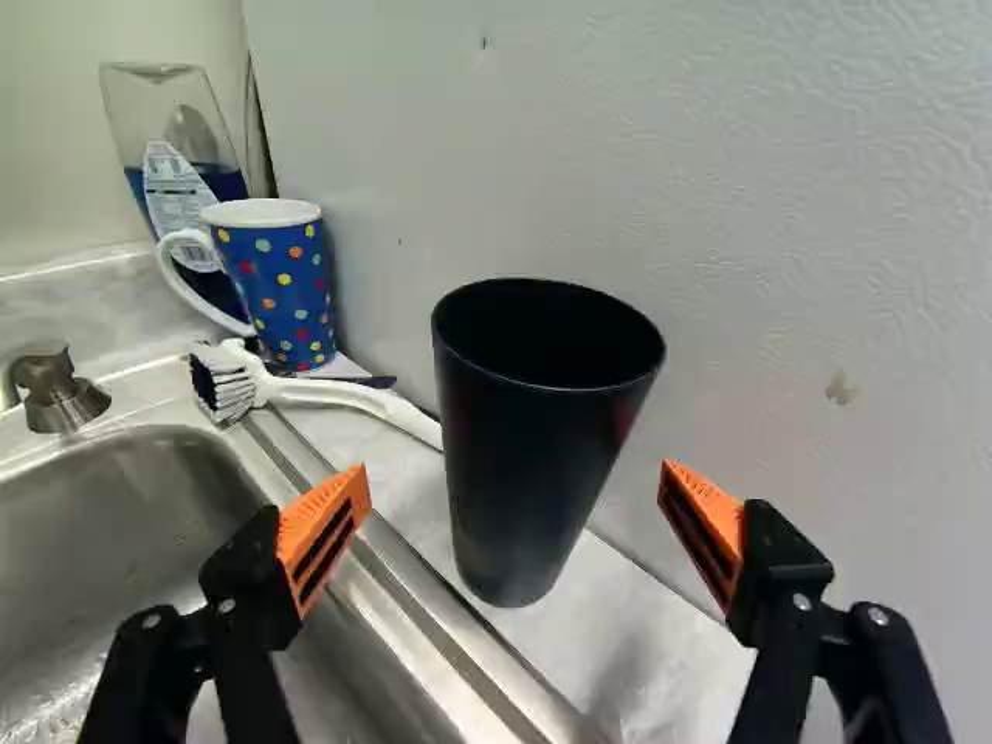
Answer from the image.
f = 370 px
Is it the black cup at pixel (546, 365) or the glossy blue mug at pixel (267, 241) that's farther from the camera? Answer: the glossy blue mug
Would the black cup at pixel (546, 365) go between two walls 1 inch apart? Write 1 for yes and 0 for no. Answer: 0
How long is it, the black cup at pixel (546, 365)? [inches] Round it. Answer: about 5 inches
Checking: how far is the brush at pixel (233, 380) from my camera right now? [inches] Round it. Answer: about 11 inches
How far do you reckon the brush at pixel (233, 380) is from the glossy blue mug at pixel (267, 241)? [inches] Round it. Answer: about 4 inches
